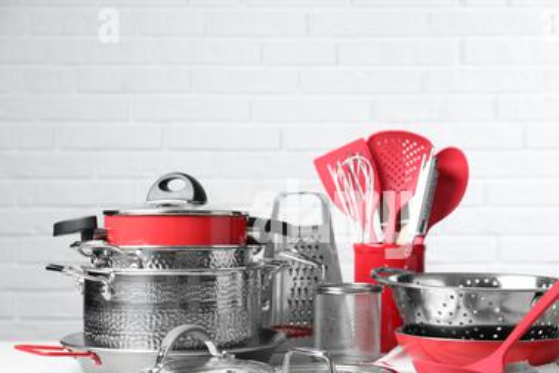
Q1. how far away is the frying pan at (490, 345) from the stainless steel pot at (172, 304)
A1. 0.42m

